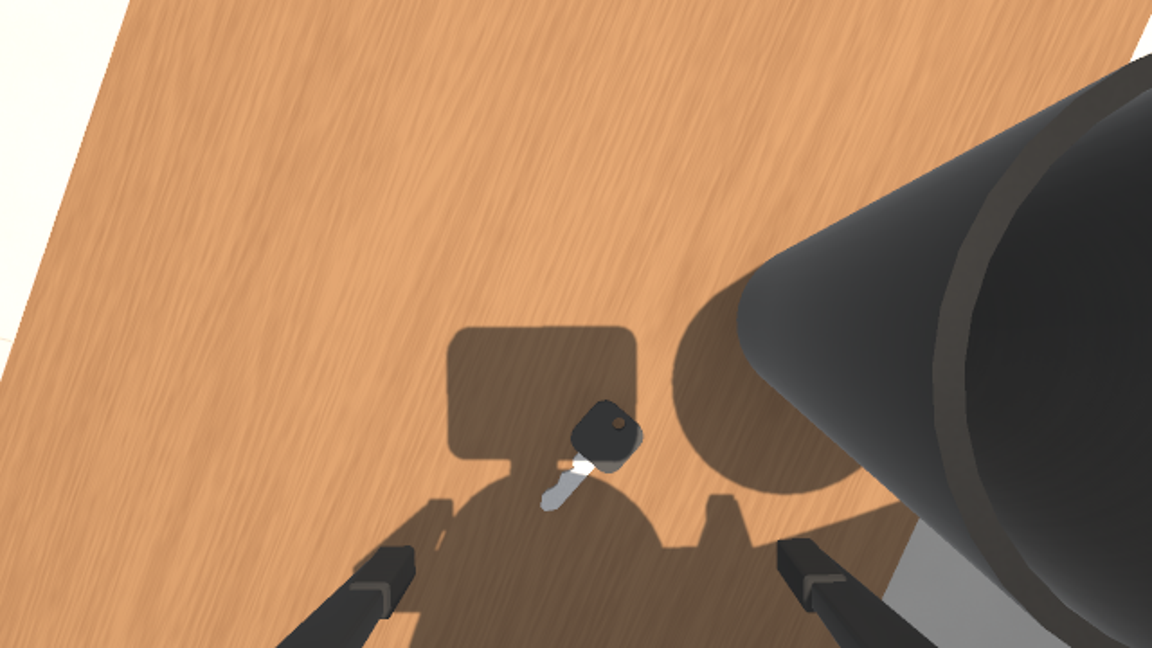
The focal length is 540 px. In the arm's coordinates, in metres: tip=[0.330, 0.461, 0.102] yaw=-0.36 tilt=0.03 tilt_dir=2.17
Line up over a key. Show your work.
Key: pixel (596, 449)
Where the gripper would land: (595, 477)
Offset right in the image ~ 0.000 m
Offset up in the image ~ 0.011 m
Image right, in the arm's axes = (cos(yaw), sin(yaw)) = (cos(-0.36), sin(-0.36)) = (0.936, -0.352)
Image up, in the arm's axes = (-sin(yaw), cos(yaw)) = (0.352, 0.936)
Move = offset right * image right + offset up * image up = 0.000 * (0.936, -0.352) + 0.011 * (0.352, 0.936) = (0.004, 0.010) m
New position = tip + move = (0.330, 0.461) + (0.004, 0.010) = (0.334, 0.471) m
Length of the move = sqrt(0.004**2 + 0.010**2) = 0.011 m
Lined up before the move (within 0.02 m)? 0.011 < 0.02, so yes
